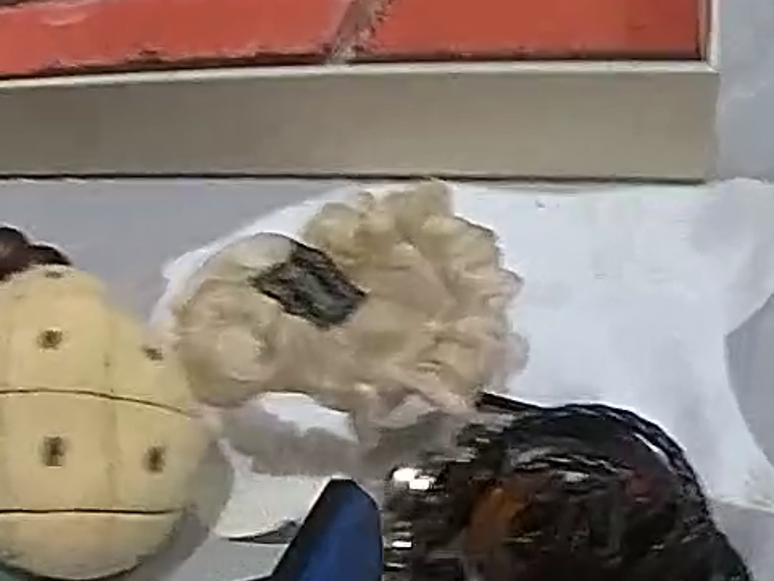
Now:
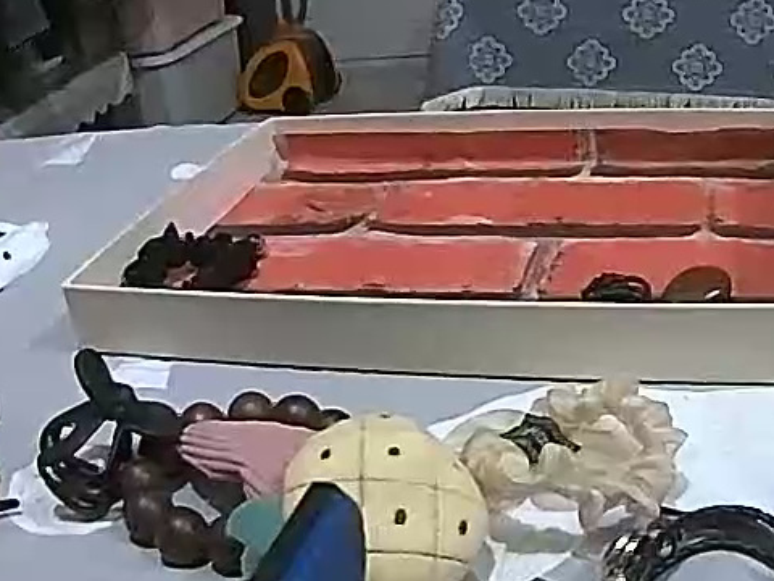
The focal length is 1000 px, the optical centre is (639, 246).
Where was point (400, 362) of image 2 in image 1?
[168, 160]
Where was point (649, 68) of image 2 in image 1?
out of view
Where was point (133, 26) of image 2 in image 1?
out of view
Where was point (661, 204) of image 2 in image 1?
out of view
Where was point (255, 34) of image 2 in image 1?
out of view
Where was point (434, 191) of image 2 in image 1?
out of view
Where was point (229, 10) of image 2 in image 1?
out of view
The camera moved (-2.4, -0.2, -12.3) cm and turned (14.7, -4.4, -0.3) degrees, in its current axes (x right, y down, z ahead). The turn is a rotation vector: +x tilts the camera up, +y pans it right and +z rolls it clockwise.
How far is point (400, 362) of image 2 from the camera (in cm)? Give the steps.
In image 1: (168, 160)
Lens distortion: too large to triangulate
Depth by eye ≈ 39.5 cm
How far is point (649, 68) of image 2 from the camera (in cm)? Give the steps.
In image 1: out of view, so can't triangulate
Depth by eye ≈ 168.9 cm
